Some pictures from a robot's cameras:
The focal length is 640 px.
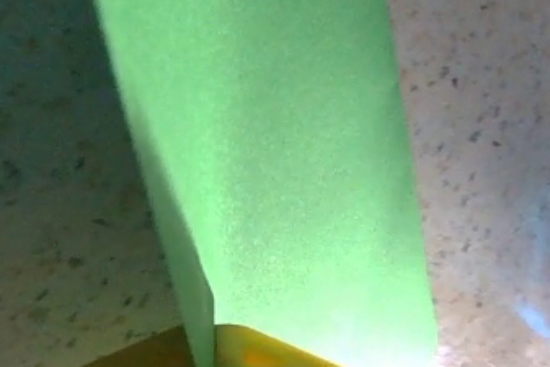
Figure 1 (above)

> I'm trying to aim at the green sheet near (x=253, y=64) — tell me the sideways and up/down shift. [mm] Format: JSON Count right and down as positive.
{"right_mm": 7, "down_mm": -31}
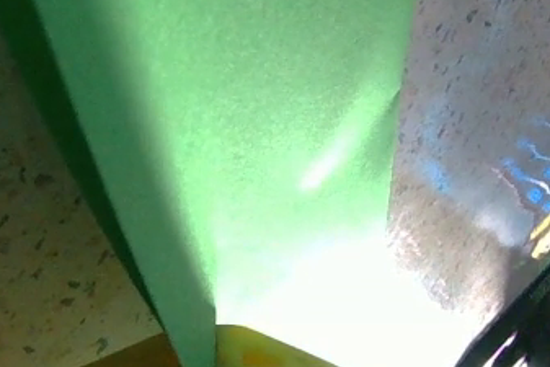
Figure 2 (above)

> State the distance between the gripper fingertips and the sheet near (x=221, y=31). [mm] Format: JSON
{"value_mm": 48}
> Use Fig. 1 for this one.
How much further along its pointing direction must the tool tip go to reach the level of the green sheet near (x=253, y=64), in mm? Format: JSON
{"value_mm": 39}
